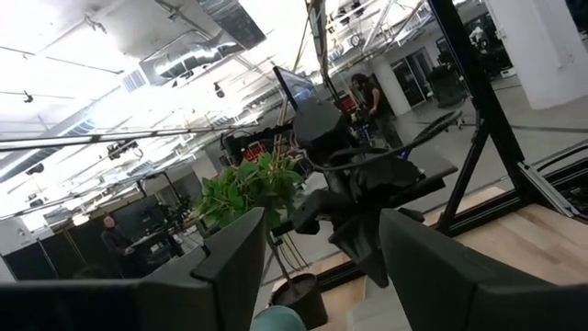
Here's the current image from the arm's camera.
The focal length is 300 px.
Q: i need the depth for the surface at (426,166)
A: 1.261 m
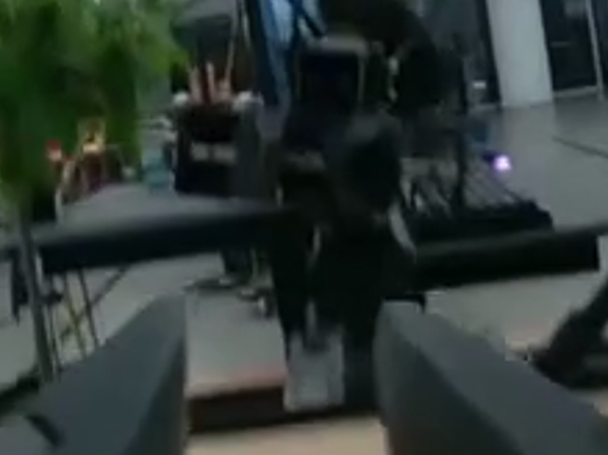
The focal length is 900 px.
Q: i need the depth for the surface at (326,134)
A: 0.575 m
